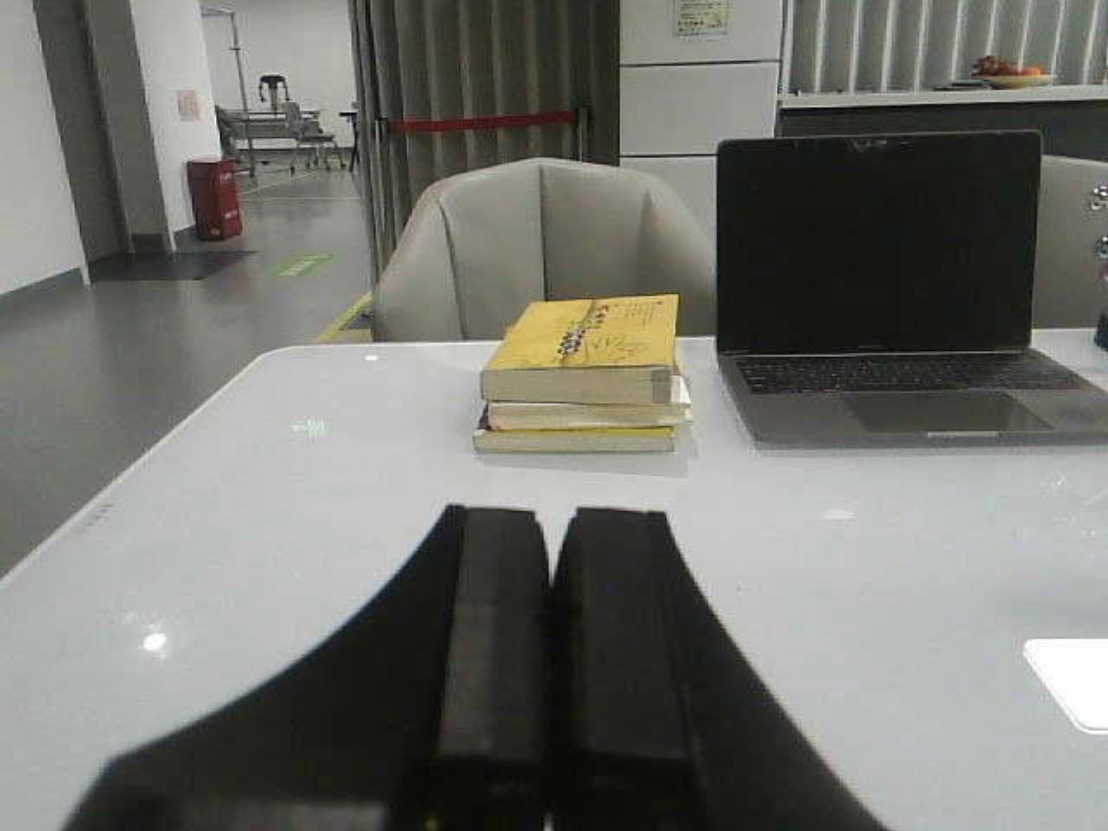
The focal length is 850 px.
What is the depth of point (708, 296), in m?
1.064
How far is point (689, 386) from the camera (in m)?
0.777
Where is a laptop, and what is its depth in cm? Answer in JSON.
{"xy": [875, 255], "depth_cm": 80.1}
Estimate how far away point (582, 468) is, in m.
0.625
